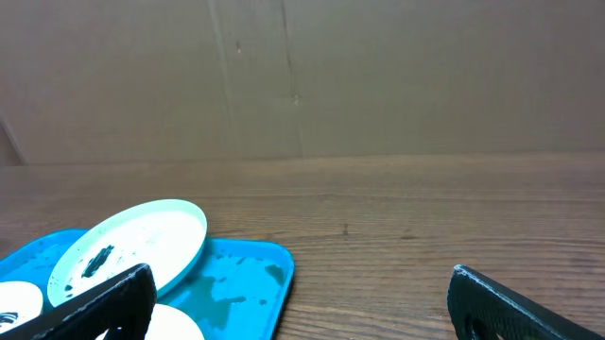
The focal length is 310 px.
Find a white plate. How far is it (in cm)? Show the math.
Pixel: (152, 235)
Endpoints: (62, 256), (202, 245)
Apparent size = sqrt((202 - 62)**2 + (256 - 245)**2) = 140 px
Physical size ~ 18.4 cm
Distance = focal length * physical size / apparent size = 310 * 18.4 / 140 = 40.7 cm
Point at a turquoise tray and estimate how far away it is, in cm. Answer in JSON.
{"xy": [230, 294], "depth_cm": 33.2}
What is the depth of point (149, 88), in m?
0.67
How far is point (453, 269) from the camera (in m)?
0.33
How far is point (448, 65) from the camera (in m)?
0.52
